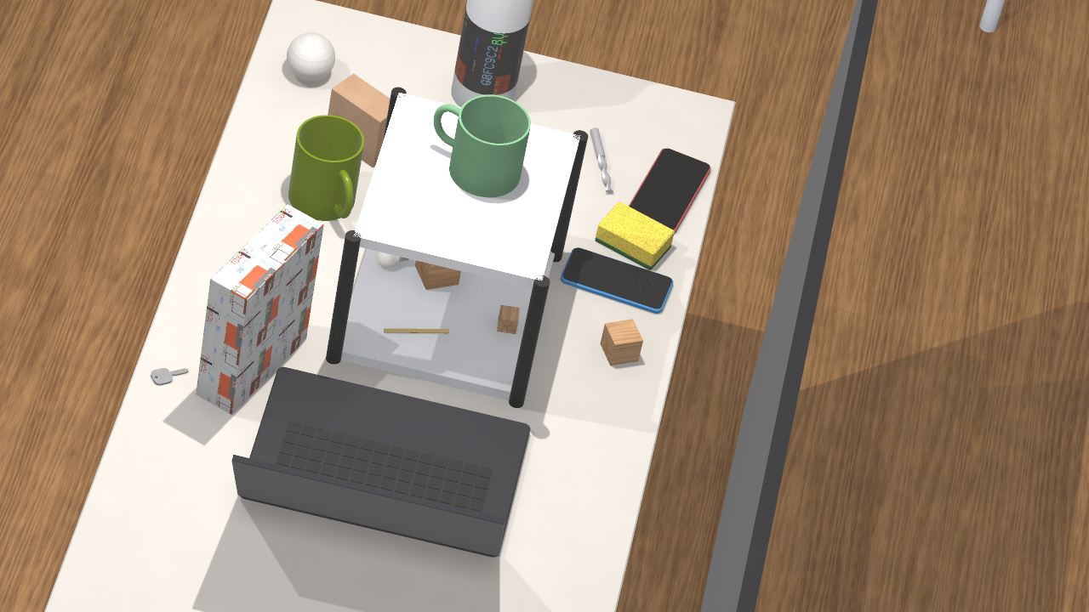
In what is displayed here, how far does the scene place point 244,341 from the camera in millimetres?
4861

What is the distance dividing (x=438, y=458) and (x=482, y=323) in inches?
9.65

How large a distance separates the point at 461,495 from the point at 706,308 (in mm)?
1244

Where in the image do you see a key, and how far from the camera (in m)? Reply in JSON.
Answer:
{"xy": [165, 375], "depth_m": 4.975}

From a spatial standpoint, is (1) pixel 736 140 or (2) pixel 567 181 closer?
(2) pixel 567 181

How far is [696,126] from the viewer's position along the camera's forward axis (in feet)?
17.874

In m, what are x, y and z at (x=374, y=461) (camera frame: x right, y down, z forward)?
(-0.212, 0.194, 4.914)

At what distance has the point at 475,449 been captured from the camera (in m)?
4.954

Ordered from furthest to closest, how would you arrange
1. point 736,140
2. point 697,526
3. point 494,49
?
point 736,140
point 697,526
point 494,49

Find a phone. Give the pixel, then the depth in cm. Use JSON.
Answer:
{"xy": [670, 188], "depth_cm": 534.2}

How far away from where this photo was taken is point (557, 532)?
489.5cm

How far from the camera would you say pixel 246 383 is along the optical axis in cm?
494.1

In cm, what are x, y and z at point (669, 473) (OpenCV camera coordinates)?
(18.6, 24.9, 581.9)

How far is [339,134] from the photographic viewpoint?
5.213m

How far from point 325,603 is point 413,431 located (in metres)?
0.300

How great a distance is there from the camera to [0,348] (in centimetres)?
579.4

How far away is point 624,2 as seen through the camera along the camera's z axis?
653.4 cm

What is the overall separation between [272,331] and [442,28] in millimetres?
1577

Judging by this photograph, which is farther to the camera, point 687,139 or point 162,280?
point 162,280
